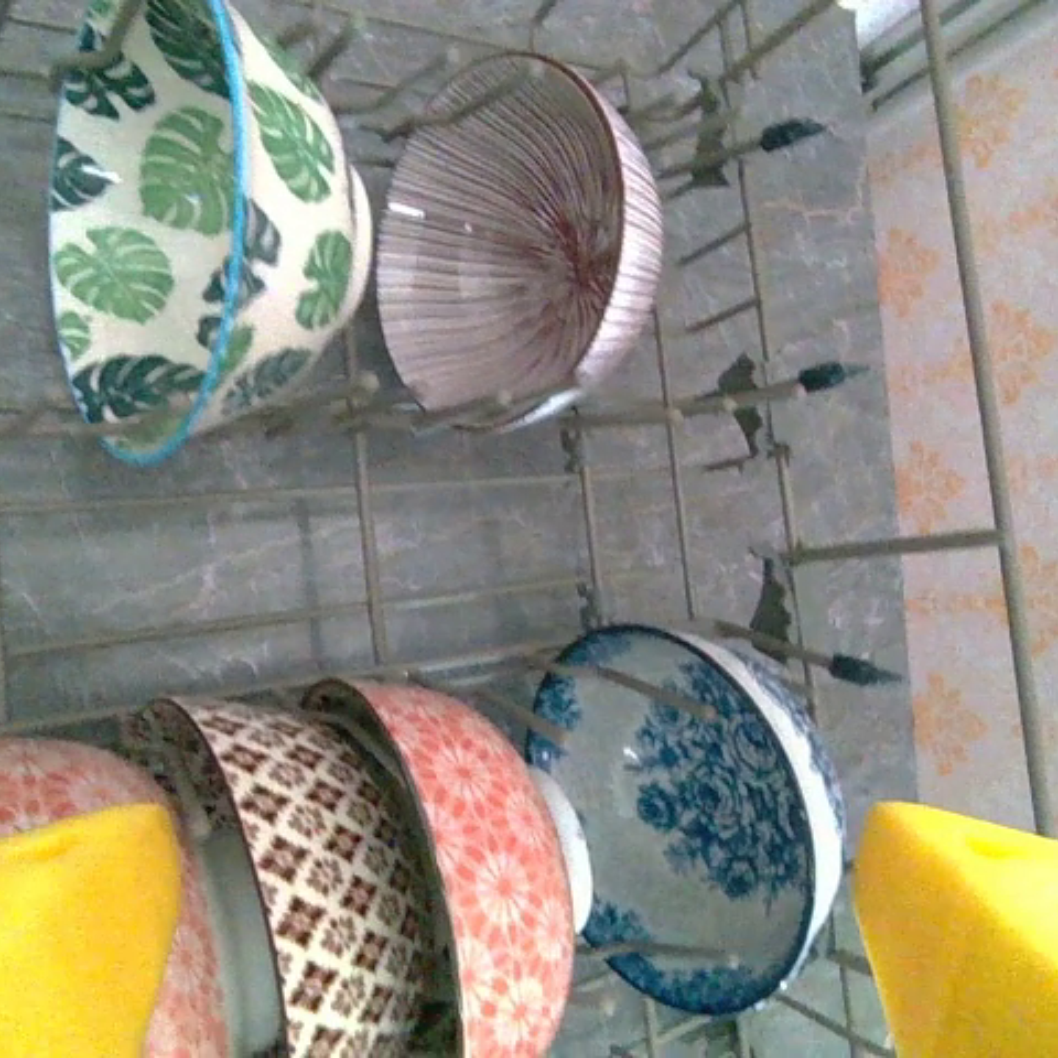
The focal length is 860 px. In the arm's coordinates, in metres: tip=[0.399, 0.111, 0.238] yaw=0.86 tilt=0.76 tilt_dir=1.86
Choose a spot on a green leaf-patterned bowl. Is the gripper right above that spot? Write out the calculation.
Green leaf-patterned bowl: pixel (210, 208)
Spot straight below the gripper: (284, 750)
Error right in the picture ≈ -0.017 m
Error up in the picture ≈ 0.155 m
Picture right, in the arm's axes = (cos(yaw), sin(yaw)) = (cos(0.86), sin(0.86)) = (0.652, 0.758)
Picture up, in the arm's axes = (-sin(yaw), cos(yaw)) = (-0.758, 0.652)
Move = error right × picture right + error up × picture up = -0.017 × (0.652, 0.758) + 0.155 × (-0.758, 0.652) = (-0.129, 0.088) m
New position = tip + move = (0.399, 0.111) + (-0.129, 0.088) = (0.270, 0.199) m
Length of the move = √((-0.129)² + 0.088²) = 0.156 m
Lined up (within 0.02 m)? 0.156 ≥ 0.02, so no
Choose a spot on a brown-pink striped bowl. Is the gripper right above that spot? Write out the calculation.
Brown-pink striped bowl: pixel (523, 225)
Spot straight below the gripper: (284, 750)
Error right in the picture ≈ 0.086 m
Error up in the picture ≈ 0.172 m
Picture right, in the arm's axes = (cos(yaw), sin(yaw)) = (cos(0.86), sin(0.86)) = (0.652, 0.758)
Picture up, in the arm's axes = (-sin(yaw), cos(yaw)) = (-0.758, 0.652)
Move = error right × picture right + error up × picture up = 0.086 × (0.652, 0.758) + 0.172 × (-0.758, 0.652) = (-0.074, 0.177) m
New position = tip + move = (0.399, 0.111) + (-0.074, 0.177) = (0.325, 0.288) m
Length of the move = √((-0.074)² + 0.177²) = 0.192 m
Lined up (within 0.02 m)? 0.192 ≥ 0.02, so no
